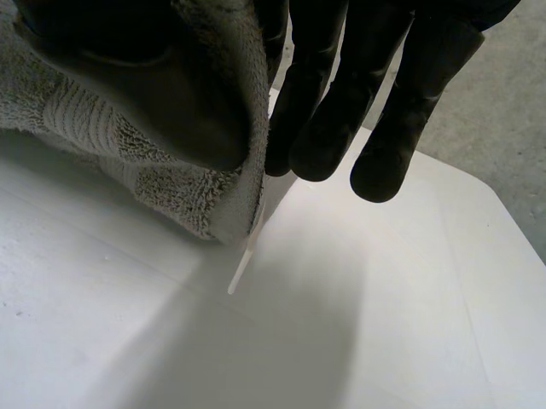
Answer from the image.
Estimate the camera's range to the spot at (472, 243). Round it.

13 inches

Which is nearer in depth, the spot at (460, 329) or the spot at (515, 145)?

The spot at (460, 329)

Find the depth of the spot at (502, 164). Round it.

23 inches

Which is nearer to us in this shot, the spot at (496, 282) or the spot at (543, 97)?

The spot at (496, 282)

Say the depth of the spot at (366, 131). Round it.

24 inches

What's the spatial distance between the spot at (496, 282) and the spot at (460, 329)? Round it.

4 inches

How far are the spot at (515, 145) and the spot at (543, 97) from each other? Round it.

3 inches

